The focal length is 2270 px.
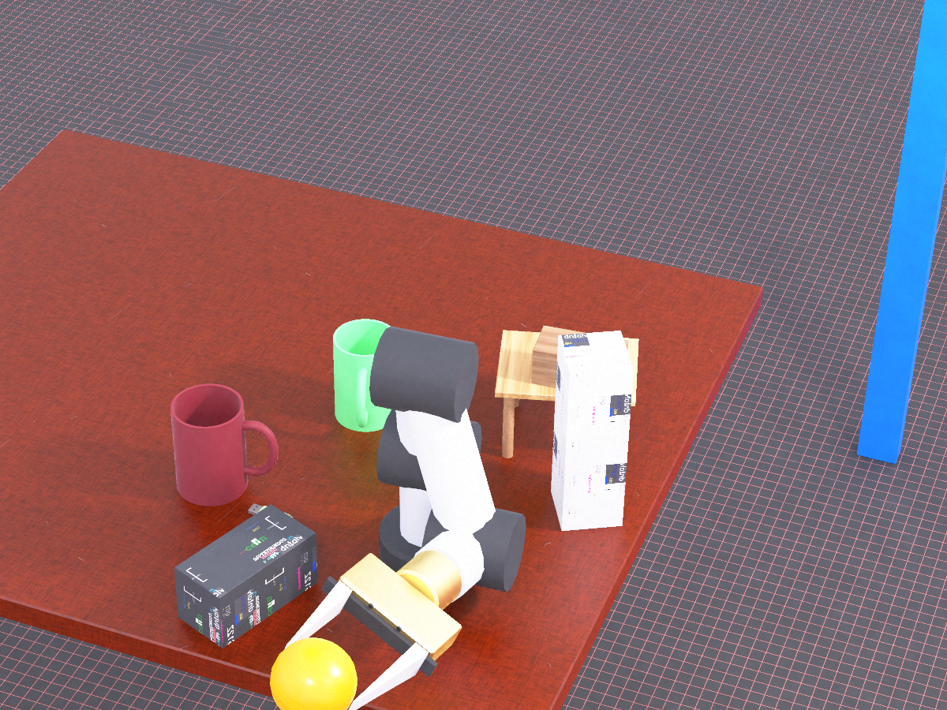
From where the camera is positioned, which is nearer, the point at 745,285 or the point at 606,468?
the point at 606,468

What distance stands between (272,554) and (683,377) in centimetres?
58.9

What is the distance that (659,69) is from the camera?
4.671 metres

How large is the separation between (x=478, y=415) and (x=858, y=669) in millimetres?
1003

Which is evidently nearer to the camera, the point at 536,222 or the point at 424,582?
the point at 424,582

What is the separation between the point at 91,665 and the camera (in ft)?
10.675

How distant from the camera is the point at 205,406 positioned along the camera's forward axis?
2407 millimetres

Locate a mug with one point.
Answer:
(214, 445)

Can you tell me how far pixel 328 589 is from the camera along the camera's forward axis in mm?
2115

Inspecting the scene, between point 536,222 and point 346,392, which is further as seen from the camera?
point 536,222

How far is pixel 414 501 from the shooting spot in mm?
2264

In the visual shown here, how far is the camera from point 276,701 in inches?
78.57

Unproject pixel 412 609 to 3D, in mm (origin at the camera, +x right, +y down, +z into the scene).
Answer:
(-57, 238, 2117)

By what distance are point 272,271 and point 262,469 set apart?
16.39 inches

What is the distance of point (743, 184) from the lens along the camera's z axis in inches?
169.96

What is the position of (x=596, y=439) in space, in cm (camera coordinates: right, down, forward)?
(12.5, 8.5, 230.3)

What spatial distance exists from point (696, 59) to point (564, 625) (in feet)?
8.627

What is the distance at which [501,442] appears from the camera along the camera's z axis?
97.96 inches
